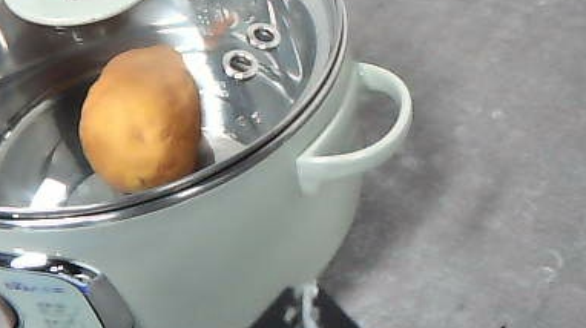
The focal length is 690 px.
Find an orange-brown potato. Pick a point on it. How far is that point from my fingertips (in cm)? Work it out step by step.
Where the fingertips would meet: pixel (303, 304), depth ≈ 13.4 cm
Orange-brown potato: pixel (140, 112), depth ≈ 35.4 cm
Forward = object depth - fingertip depth = 35.4 - 13.4 = 22.0 cm
Right of the fingertips ≈ -8.4 cm
Down from the fingertips ≈ -5.6 cm
Total distance = √(forward² + right² + down²) = √(22.0² + (-8.4)² + (-5.6)²) = 24.2 cm
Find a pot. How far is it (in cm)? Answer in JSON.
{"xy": [40, 261], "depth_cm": 27.5}
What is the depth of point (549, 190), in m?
0.43
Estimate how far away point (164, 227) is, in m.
0.28
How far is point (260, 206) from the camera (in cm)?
29.6
